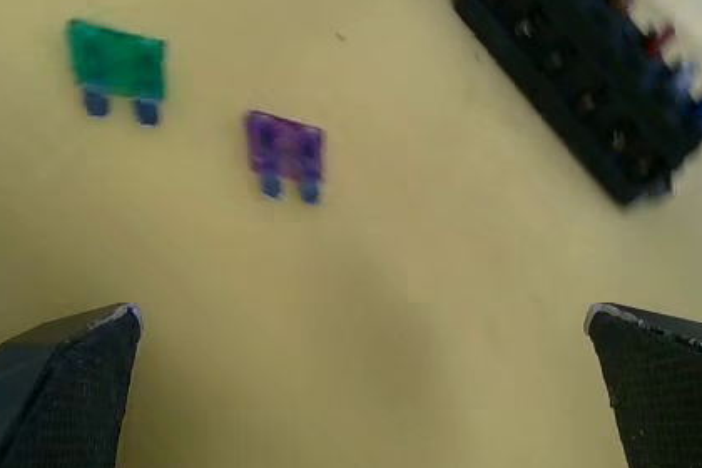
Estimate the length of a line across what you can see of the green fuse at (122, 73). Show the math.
Physical span ≈ 1.8 cm
Edges: (71, 64), (164, 81)
Apparent span = sqrt((164 - 71)^2 + (81 - 64)^2) = 95 px
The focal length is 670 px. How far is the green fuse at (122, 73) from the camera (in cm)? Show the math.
Depth = focal length * physical span / apparent span = 670 * 1.8 / 95 = 12.7 cm
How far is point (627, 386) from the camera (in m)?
0.09
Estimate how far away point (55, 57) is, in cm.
12.9
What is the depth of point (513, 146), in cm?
21.3
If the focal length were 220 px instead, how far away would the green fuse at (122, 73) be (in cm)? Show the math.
Depth = focal length * physical span / apparent span = 220 * 1.8 / 95 = 4.2 cm
